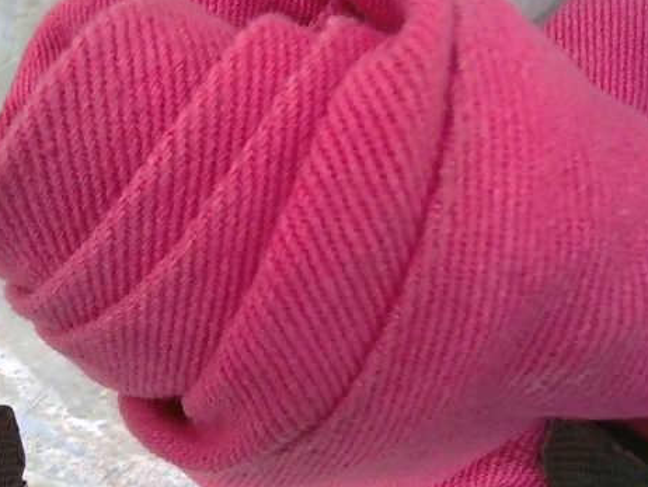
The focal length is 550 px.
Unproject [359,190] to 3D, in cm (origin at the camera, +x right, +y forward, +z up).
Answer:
(0.4, 6.6, 0.6)

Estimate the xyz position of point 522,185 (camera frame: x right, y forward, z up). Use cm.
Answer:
(2.4, 6.9, 0.7)

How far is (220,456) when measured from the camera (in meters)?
0.083

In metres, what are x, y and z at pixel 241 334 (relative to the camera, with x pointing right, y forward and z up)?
(-0.011, 0.071, -0.012)

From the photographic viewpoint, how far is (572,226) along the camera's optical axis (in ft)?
0.228

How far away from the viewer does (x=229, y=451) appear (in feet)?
0.267

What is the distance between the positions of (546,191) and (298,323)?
3.4 centimetres

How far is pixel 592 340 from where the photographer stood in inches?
2.83

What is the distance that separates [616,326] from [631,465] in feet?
0.063

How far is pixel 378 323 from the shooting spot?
7.0 cm

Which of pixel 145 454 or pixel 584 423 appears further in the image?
pixel 145 454

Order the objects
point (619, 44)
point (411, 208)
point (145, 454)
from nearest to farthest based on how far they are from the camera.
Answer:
point (411, 208), point (619, 44), point (145, 454)

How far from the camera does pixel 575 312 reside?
7.1 centimetres

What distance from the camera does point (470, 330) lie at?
69mm

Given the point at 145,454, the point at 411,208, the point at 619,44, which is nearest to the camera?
the point at 411,208

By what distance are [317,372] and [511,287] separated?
0.026 metres

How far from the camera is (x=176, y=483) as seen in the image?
0.156 m

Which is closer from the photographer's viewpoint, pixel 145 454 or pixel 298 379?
pixel 298 379

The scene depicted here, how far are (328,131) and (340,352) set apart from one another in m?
0.028

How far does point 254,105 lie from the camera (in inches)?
2.73

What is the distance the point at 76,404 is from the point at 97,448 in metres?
0.015

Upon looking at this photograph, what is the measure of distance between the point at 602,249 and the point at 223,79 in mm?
52
